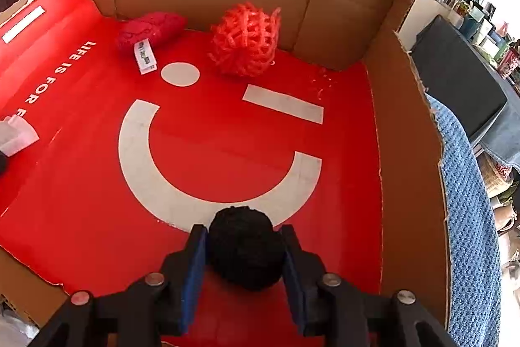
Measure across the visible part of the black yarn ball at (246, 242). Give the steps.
True size ≈ 3.7 cm
Endpoints: (241, 288), (251, 208)
Apparent size = √((251 − 241)² + (288 − 208)²) = 81 px
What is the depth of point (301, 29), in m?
0.21
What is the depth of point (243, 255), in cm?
9.9
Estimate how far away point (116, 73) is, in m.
0.18
